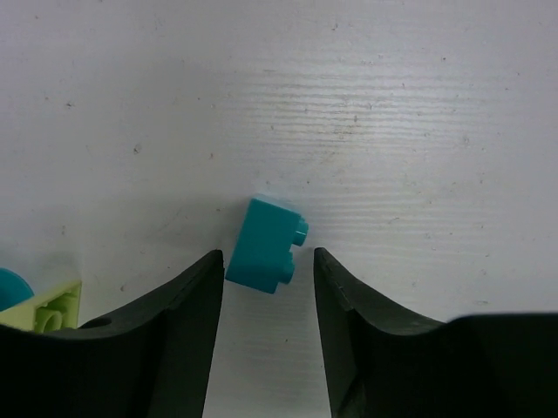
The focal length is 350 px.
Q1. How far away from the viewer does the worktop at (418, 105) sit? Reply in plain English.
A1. By my estimate, the worktop at (418, 105) is 5.9 inches from the camera.

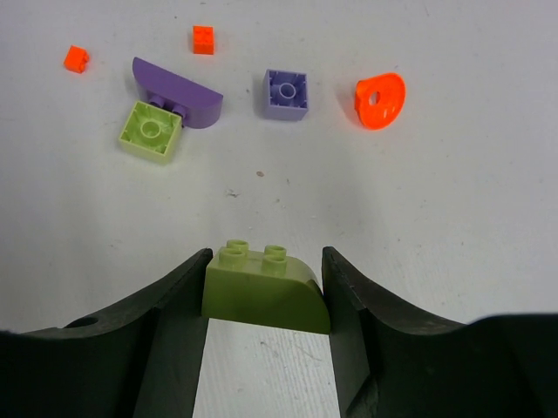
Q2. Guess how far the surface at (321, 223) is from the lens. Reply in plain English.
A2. The surface at (321, 223) has a depth from the camera of 10.6 inches.

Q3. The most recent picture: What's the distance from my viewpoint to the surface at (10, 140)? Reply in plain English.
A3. The surface at (10, 140) appears at a camera distance of 8.9 inches.

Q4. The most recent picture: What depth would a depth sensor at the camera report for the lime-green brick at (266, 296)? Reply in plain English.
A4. The range from the camera to the lime-green brick at (266, 296) is 4.9 inches.

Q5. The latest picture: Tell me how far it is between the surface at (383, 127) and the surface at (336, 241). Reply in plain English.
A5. The real-world distance between the surface at (383, 127) and the surface at (336, 241) is approximately 4.4 inches.

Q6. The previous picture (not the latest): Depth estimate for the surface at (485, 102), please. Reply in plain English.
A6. The camera is separated from the surface at (485, 102) by 5.9 inches.

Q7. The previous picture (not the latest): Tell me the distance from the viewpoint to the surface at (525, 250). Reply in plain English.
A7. The surface at (525, 250) sits 6.2 inches from the camera.

